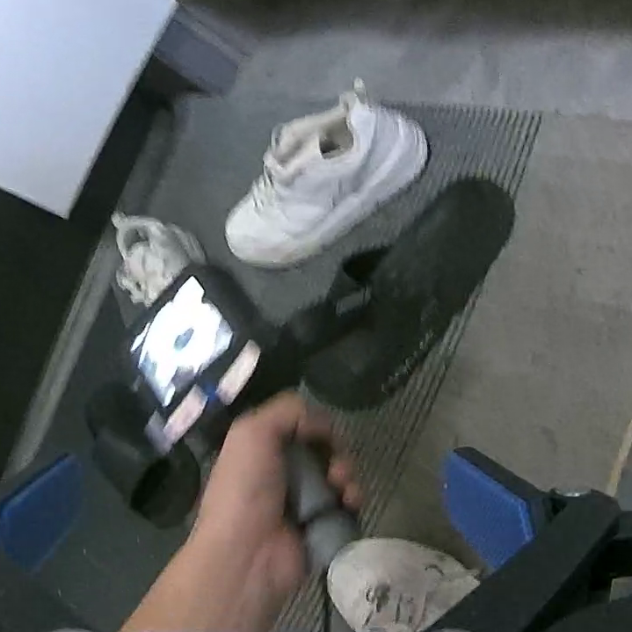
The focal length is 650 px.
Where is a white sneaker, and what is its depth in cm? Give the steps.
Pixel: (337, 164)
Edge pixels: (280, 126), (353, 225)
Apparent size = sqrt((353 - 280)^2 + (225 - 126)^2) = 123 px
Real size ≈ 14.3 cm
Depth = focal length * real size / apparent size = 650 * 14.3 / 123 = 75.6 cm
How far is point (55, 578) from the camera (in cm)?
96.3
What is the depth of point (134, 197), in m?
1.161
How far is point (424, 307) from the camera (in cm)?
61.7
